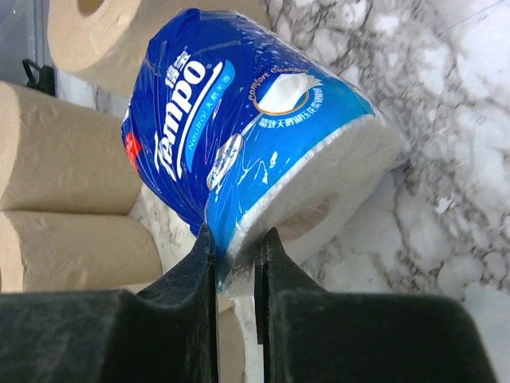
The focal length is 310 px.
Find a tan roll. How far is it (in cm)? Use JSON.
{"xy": [64, 163], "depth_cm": 24.3}
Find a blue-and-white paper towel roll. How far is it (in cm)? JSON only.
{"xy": [247, 136], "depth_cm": 11.2}
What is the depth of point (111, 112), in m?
0.347
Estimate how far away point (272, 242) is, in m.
0.116
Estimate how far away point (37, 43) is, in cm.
48.9
